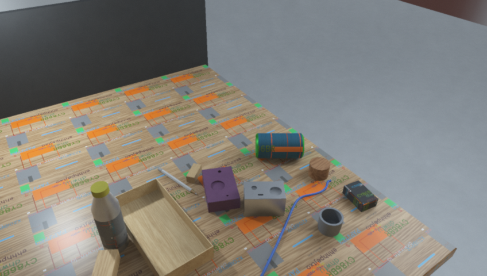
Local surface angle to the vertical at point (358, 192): 90°
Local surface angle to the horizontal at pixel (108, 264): 0°
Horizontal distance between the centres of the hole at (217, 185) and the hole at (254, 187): 87 millimeters
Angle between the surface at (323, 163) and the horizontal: 0°
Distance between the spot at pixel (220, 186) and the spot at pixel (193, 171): 91 millimeters
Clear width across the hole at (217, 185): 32 millimeters
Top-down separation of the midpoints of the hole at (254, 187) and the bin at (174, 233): 212 millimeters
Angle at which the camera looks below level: 36°
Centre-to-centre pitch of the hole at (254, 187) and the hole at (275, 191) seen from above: 47 millimeters
